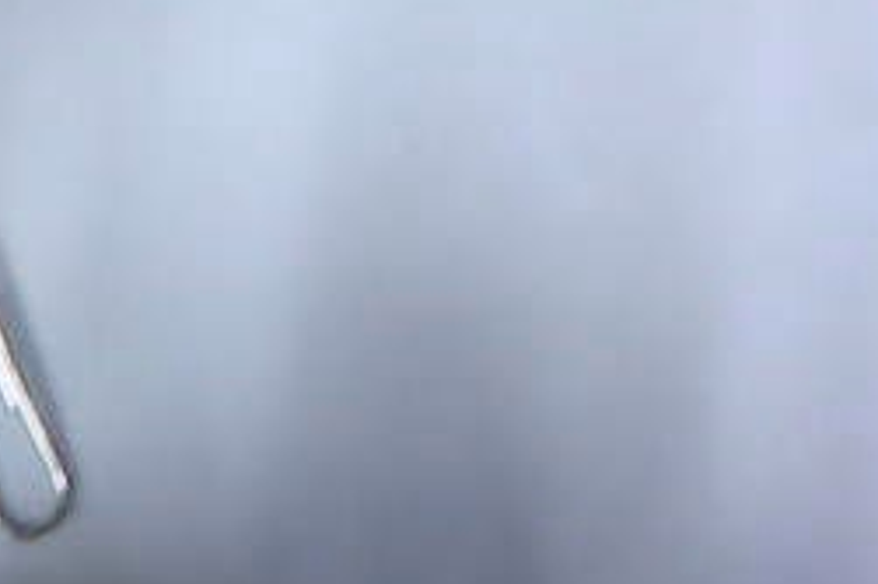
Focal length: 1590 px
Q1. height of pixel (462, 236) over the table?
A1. 0.000 m.

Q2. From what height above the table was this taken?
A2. 0.126 m.

